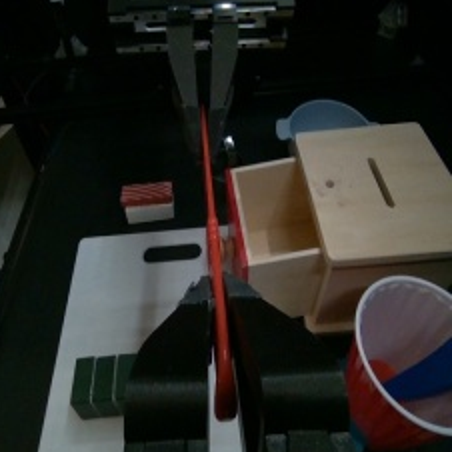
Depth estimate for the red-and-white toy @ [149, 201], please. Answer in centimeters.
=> approx. 43.3 cm
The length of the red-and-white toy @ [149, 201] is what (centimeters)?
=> approx. 7.0 cm
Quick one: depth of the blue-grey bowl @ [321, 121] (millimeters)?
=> approx. 520 mm
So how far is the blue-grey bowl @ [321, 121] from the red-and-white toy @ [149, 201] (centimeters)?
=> approx. 30.8 cm
